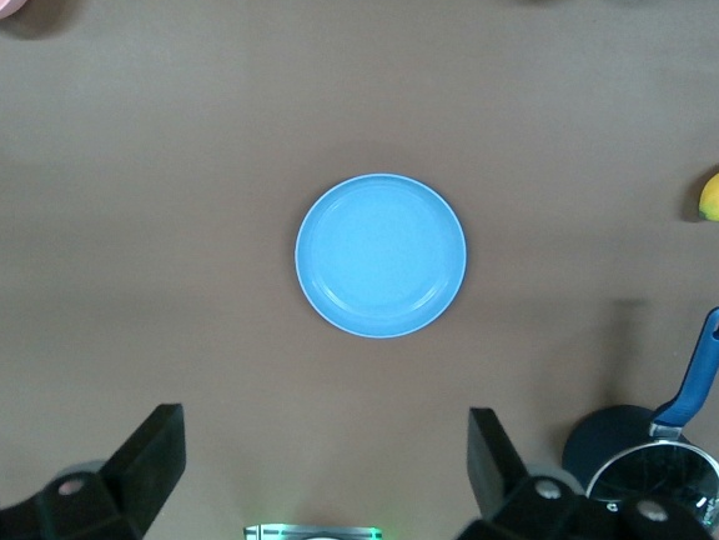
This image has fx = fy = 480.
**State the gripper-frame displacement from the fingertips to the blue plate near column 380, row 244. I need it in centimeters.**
4 centimetres to the right, 1 centimetre up and 42 centimetres forward

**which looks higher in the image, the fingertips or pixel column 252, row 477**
the fingertips

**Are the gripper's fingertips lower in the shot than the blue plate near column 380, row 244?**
yes

